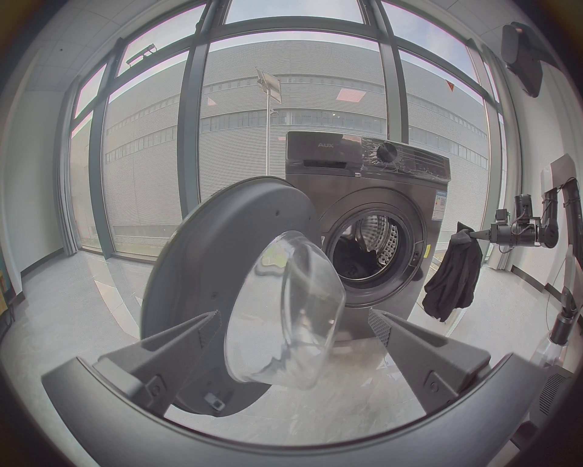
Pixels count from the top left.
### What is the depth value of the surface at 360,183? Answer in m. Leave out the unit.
0.426

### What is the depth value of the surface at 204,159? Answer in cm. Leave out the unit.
103.3

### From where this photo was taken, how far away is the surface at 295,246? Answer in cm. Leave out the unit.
25.6

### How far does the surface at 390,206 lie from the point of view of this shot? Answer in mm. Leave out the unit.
452

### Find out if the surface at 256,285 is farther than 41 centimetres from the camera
no

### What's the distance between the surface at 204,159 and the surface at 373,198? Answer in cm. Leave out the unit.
116.8

